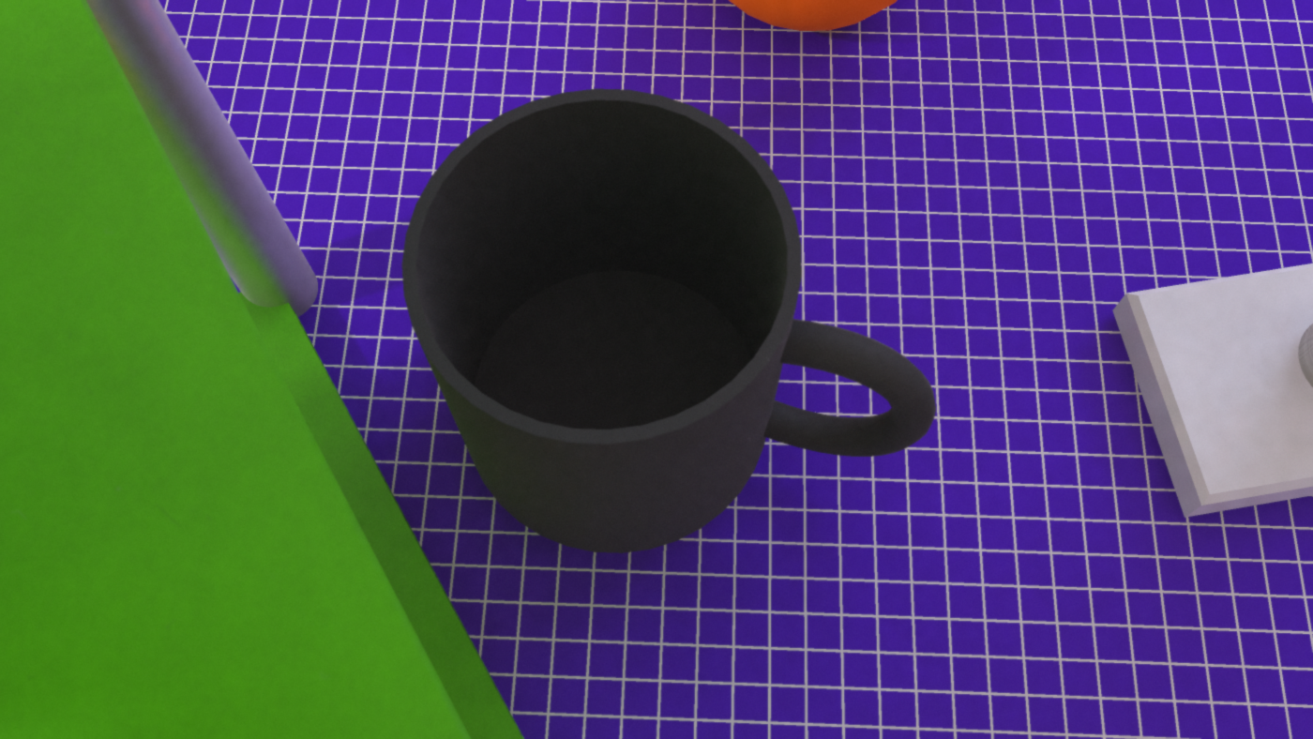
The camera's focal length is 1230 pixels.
real distance the mug seen at (627, 319) to the surface at (250, 426): 186 mm
the surface at (700, 179) observed depth: 292 mm
camera-to-mug seen at (627, 319) distance: 344 mm
